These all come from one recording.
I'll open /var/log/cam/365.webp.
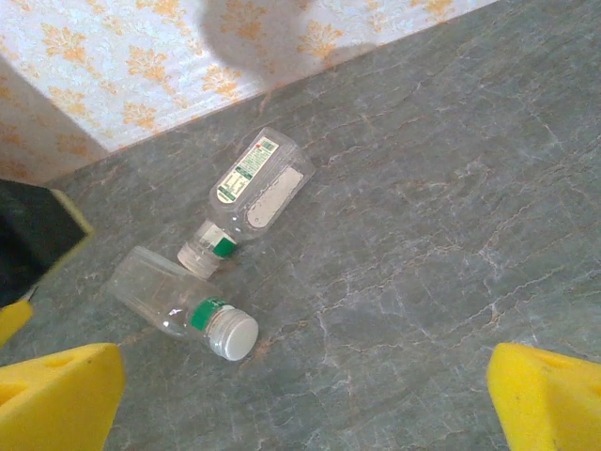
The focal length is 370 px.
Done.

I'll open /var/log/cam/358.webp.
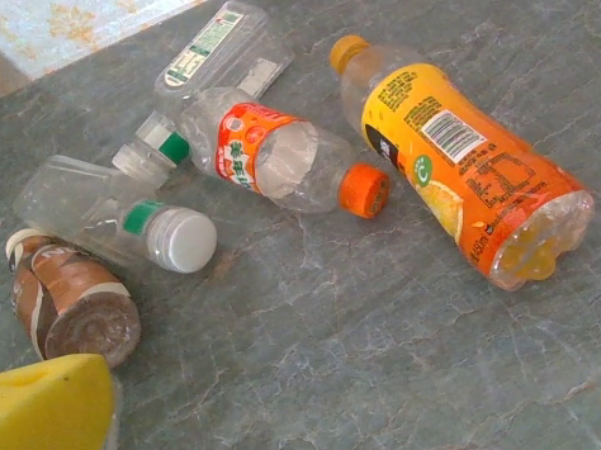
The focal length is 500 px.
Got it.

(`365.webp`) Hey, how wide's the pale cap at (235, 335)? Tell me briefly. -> Somewhere near 4.0 cm.
